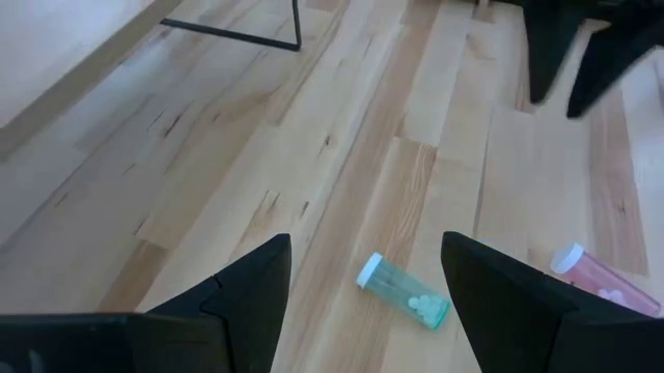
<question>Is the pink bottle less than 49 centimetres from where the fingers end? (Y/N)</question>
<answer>Y</answer>
